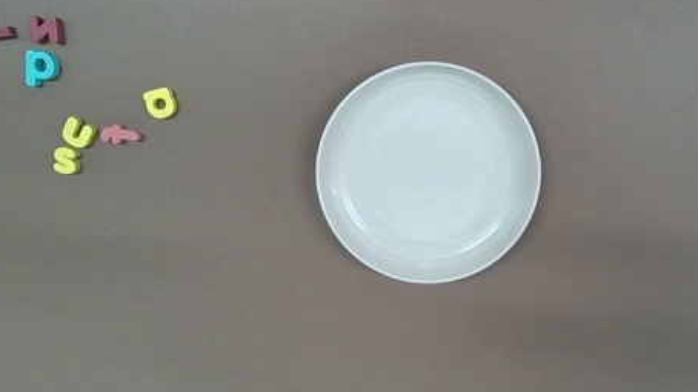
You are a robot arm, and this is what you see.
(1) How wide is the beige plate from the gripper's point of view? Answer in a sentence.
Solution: For the beige plate, the width is 0.200 m.
